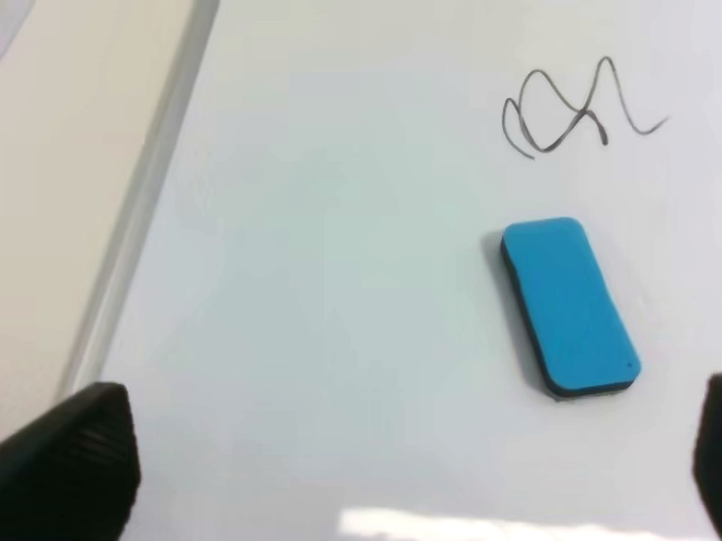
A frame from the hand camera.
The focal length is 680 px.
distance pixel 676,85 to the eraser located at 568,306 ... 19.0 cm
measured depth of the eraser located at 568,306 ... 34.3 cm
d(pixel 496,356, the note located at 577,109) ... 17.7 cm
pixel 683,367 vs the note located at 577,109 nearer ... pixel 683,367
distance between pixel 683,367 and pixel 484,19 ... 26.4 cm
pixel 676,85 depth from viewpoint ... 43.7 cm
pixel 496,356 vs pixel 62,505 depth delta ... 24.1 cm
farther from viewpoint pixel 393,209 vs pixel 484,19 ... pixel 484,19
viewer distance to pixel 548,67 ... 44.3 cm
